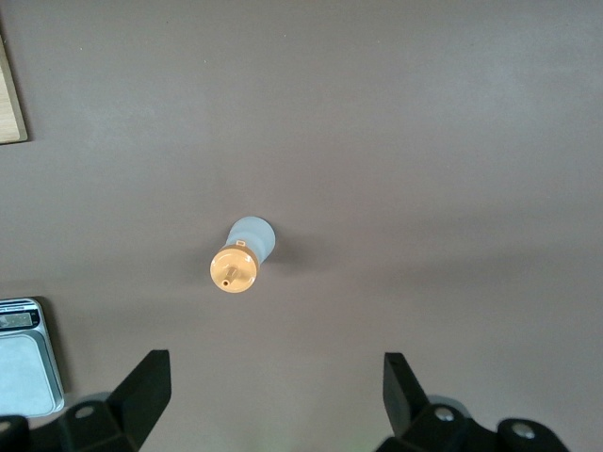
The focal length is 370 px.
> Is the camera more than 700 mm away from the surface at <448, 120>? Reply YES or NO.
NO.
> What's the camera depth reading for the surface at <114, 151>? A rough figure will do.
538 mm.
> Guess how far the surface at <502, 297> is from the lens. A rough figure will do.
571 mm.
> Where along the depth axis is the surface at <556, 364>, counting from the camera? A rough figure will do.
595 mm.
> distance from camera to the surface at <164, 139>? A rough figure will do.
532 mm.
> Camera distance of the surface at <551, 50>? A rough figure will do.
496 mm.
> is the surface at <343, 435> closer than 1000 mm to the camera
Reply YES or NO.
YES.
